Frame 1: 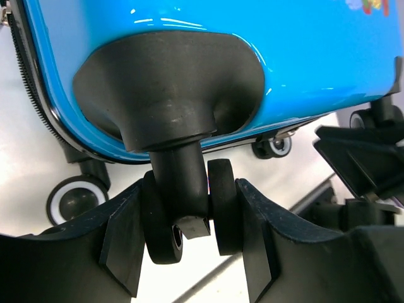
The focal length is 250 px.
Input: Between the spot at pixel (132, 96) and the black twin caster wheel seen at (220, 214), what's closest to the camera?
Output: Between the spot at pixel (132, 96) and the black twin caster wheel seen at (220, 214), the one more in the foreground is the spot at pixel (132, 96).
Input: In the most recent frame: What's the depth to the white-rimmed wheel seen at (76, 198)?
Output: In camera coordinates, the white-rimmed wheel seen at (76, 198) has a depth of 25 centimeters.
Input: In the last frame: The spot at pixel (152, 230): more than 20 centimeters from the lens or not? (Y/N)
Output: N
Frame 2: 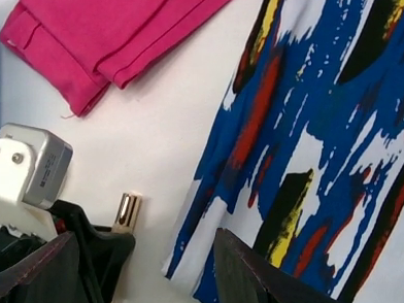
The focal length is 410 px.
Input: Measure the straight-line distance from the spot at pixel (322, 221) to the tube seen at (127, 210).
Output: The direct distance between the spot at pixel (322, 221) and the tube seen at (127, 210) works out to 18 centimeters.
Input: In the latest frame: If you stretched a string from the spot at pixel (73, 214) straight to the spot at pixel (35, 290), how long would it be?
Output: As the crow flies, the spot at pixel (73, 214) to the spot at pixel (35, 290) is 16 centimeters.
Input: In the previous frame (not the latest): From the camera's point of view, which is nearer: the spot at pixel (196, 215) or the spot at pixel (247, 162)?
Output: Comparing how far the spot at pixel (196, 215) and the spot at pixel (247, 162) are from the camera, the nearer is the spot at pixel (196, 215).
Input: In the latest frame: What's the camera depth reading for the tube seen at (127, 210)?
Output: The tube seen at (127, 210) lies at roughly 37 centimeters from the camera.
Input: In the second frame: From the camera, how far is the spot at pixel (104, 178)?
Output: Along the camera's viewing axis, the spot at pixel (104, 178) is 40 centimeters out.
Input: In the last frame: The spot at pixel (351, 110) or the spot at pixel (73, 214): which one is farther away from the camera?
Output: Of the pair the spot at pixel (351, 110) and the spot at pixel (73, 214), the one farther out is the spot at pixel (351, 110).
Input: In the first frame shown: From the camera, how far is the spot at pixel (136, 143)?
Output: The image puts the spot at pixel (136, 143) at a depth of 9 centimeters.
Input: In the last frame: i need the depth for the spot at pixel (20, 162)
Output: The distance from the camera to the spot at pixel (20, 162) is 21 centimeters.
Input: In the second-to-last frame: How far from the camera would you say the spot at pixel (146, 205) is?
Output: The image puts the spot at pixel (146, 205) at a depth of 11 centimeters.
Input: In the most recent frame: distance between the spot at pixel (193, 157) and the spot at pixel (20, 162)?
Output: The straight-line distance between the spot at pixel (193, 157) and the spot at pixel (20, 162) is 18 centimeters.
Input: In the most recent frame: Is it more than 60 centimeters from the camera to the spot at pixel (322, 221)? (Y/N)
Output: N
